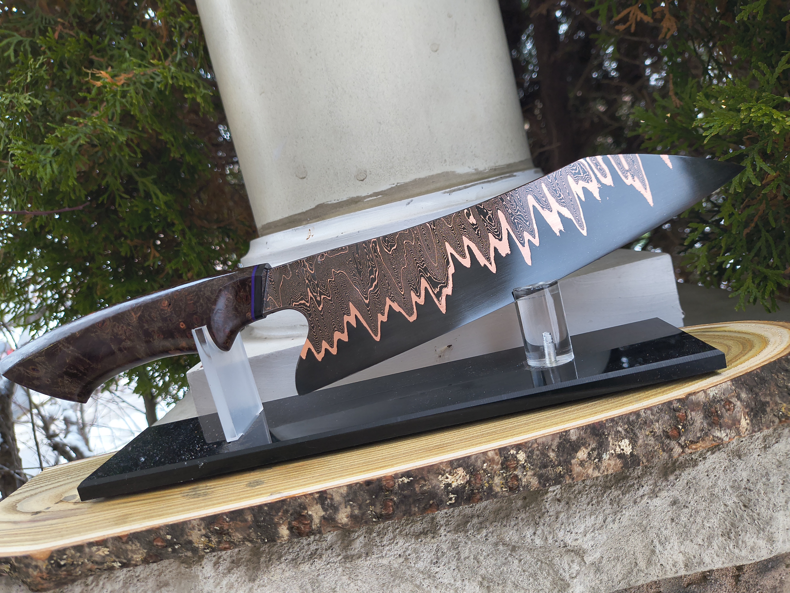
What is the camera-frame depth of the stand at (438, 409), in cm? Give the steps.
Opposite edges: (87, 476), (706, 346)
True span parallel to the image plane ≈ 31.0 cm
Apparent span = sqrt((706 - 87)^2 + (476 - 346)^2) = 633 px
Focal length ≈ 570 px
Depth = focal length * true span / apparent span = 570 * 31.0 / 633 = 27.9 cm
